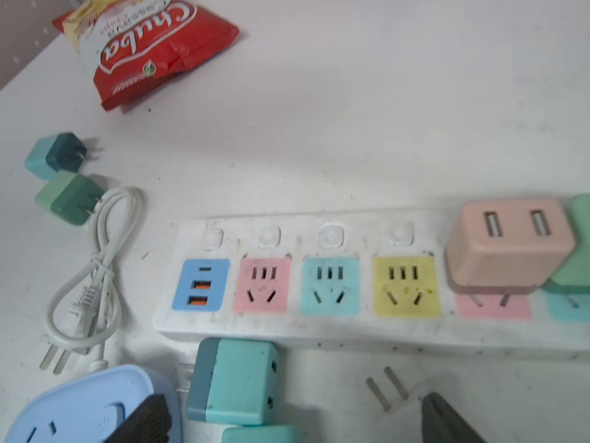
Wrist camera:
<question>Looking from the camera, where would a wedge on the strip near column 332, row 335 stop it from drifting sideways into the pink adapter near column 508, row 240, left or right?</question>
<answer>Right.</answer>
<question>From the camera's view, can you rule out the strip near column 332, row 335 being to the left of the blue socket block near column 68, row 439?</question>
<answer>Yes.</answer>
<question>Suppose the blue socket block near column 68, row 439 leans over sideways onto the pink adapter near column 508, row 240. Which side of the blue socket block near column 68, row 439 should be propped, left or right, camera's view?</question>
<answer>Right.</answer>
